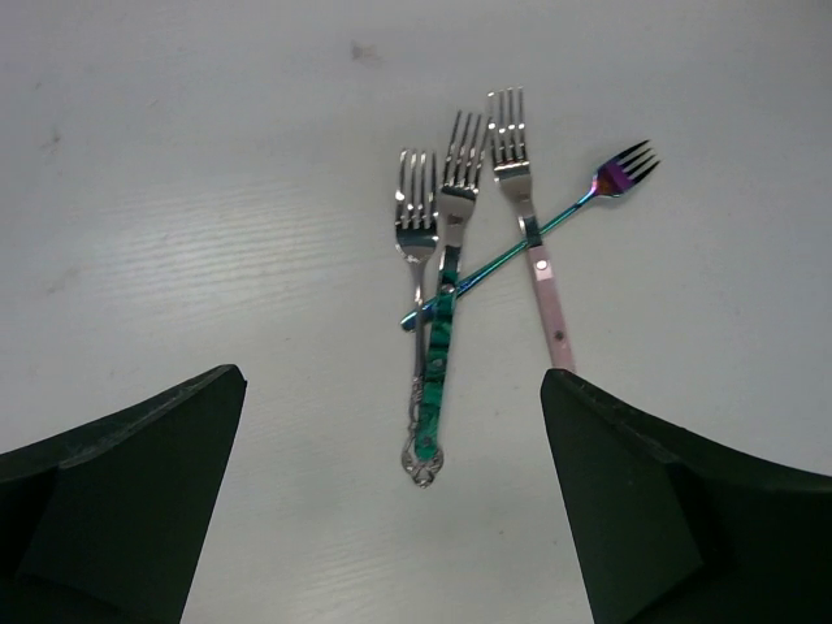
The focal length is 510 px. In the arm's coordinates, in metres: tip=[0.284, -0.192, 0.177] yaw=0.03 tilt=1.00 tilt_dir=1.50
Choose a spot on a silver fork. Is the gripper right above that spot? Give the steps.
Silver fork: at (416, 247)
Spot straight below the gripper: (360, 377)
Gap right in the image ~ 0.033 m
Gap up in the image ~ 0.080 m
Image right, in the arm's axes = (cos(yaw), sin(yaw)) = (cos(0.03), sin(0.03)) = (1.000, 0.030)
Image up, in the arm's axes = (-sin(yaw), cos(yaw)) = (-0.030, 1.000)
Move = gap right * image right + gap up * image up = 0.033 * (1.000, 0.030) + 0.080 * (-0.030, 1.000) = (0.031, 0.081) m
Target = tip + move = (0.284, -0.192) + (0.031, 0.081) = (0.315, -0.111) m
Distance to move = sqrt(0.031**2 + 0.081**2) = 0.087 m
Lined up (within 0.02 m)? 0.087 >= 0.02, so no
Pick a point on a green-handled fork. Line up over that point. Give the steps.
Green-handled fork: at (440, 345)
Spot straight below the gripper: (360, 377)
Gap right in the image ~ 0.047 m
Gap up in the image ~ 0.020 m
Image right, in the arm's axes = (cos(yaw), sin(yaw)) = (cos(0.03), sin(0.03)) = (1.000, 0.030)
Image up, in the arm's axes = (-sin(yaw), cos(yaw)) = (-0.030, 1.000)
Move = gap right * image right + gap up * image up = 0.047 * (1.000, 0.030) + 0.020 * (-0.030, 1.000) = (0.046, 0.021) m
Target = tip + move = (0.284, -0.192) + (0.046, 0.021) = (0.330, -0.171) m
Distance to move = sqrt(0.046**2 + 0.021**2) = 0.051 m
Lined up before the move (within 0.02 m)? 0.051 >= 0.02, so no
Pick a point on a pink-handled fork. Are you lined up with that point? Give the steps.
Pink-handled fork: at (547, 293)
Spot straight below the gripper: (360, 377)
Gap right in the image ~ 0.117 m
Gap up in the image ~ 0.054 m
Image right, in the arm's axes = (cos(yaw), sin(yaw)) = (cos(0.03), sin(0.03)) = (1.000, 0.030)
Image up, in the arm's axes = (-sin(yaw), cos(yaw)) = (-0.030, 1.000)
Move = gap right * image right + gap up * image up = 0.117 * (1.000, 0.030) + 0.054 * (-0.030, 1.000) = (0.115, 0.058) m
Target = tip + move = (0.284, -0.192) + (0.115, 0.058) = (0.399, -0.134) m
Distance to move = sqrt(0.115**2 + 0.058**2) = 0.129 m
Lined up (within 0.02 m)? 0.129 >= 0.02, so no
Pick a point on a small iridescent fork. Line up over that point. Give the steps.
Small iridescent fork: at (618, 172)
Spot straight below the gripper: (360, 377)
Gap right in the image ~ 0.162 m
Gap up in the image ~ 0.132 m
Image right, in the arm's axes = (cos(yaw), sin(yaw)) = (cos(0.03), sin(0.03)) = (1.000, 0.030)
Image up, in the arm's axes = (-sin(yaw), cos(yaw)) = (-0.030, 1.000)
Move = gap right * image right + gap up * image up = 0.162 * (1.000, 0.030) + 0.132 * (-0.030, 1.000) = (0.158, 0.137) m
Target = tip + move = (0.284, -0.192) + (0.158, 0.137) = (0.442, -0.055) m
Distance to move = sqrt(0.158**2 + 0.137**2) = 0.209 m
Lined up before the move (within 0.02 m)? 0.209 >= 0.02, so no
